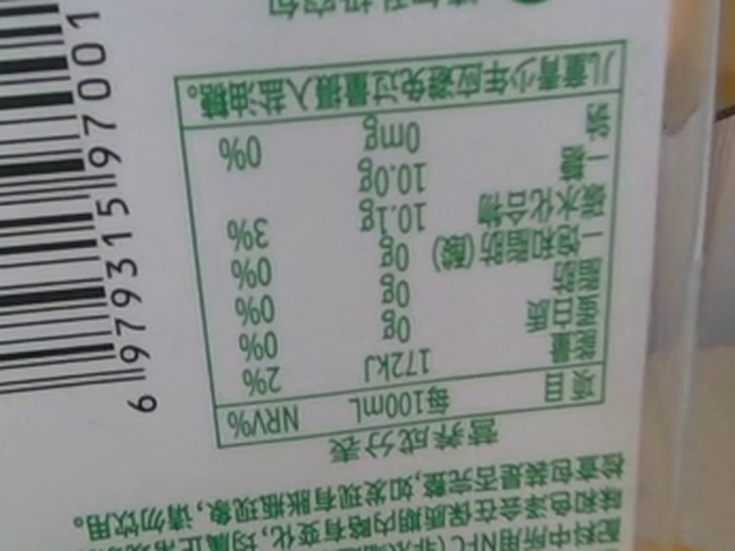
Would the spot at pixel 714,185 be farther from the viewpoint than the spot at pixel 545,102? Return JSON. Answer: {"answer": true}
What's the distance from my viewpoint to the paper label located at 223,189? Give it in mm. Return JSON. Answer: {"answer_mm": 52}
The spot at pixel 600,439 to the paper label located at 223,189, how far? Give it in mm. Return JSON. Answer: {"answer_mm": 34}
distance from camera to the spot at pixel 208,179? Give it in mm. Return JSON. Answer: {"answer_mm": 52}
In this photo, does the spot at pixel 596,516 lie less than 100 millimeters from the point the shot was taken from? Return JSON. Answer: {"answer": true}
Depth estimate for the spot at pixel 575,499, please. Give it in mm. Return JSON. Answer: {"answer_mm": 65}
